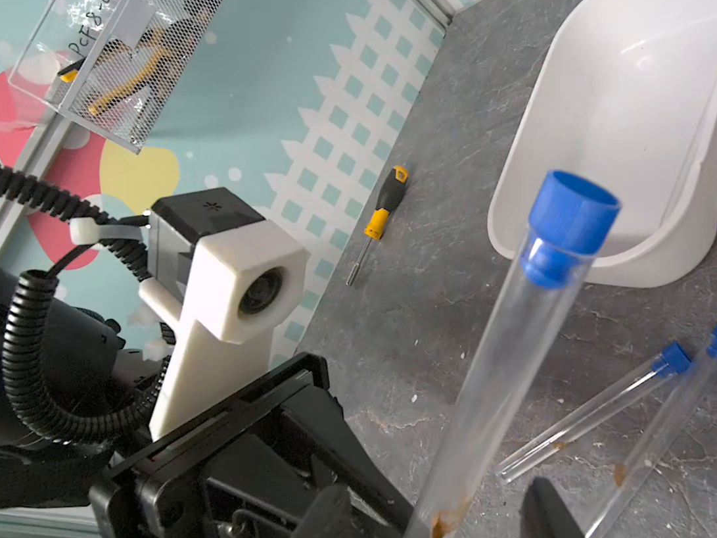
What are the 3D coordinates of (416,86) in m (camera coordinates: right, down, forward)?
(0.121, -0.337, 0.867)

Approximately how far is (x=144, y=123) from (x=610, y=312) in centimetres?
55.9

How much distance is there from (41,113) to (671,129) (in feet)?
2.38

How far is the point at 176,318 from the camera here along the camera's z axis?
0.17m

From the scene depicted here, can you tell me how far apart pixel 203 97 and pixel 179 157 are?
0.310ft

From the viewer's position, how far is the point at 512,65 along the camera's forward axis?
551 mm

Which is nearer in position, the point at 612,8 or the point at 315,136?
the point at 612,8

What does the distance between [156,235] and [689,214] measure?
258 mm

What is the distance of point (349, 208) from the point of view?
84.6 cm

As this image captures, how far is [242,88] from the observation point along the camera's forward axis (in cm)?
74.7

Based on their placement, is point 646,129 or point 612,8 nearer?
point 646,129

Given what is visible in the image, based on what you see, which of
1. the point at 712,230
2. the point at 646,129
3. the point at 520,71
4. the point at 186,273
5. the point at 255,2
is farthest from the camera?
the point at 255,2

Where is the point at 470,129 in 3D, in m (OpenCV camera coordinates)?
(0.153, -0.175, 0.575)

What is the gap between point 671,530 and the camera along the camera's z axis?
218 millimetres

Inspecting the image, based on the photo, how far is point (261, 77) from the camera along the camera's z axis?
0.76 metres

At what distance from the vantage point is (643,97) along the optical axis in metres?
0.34

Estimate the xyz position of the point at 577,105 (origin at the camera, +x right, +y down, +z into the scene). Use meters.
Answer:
(0.206, -0.143, 0.384)

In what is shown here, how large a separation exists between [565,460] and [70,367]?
28.7 cm

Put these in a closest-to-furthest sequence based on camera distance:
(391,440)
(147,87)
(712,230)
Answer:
(712,230) < (391,440) < (147,87)

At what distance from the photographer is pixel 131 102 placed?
0.57 m

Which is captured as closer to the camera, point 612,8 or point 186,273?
point 186,273

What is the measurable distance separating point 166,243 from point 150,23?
1.672 ft

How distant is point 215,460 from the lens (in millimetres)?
169
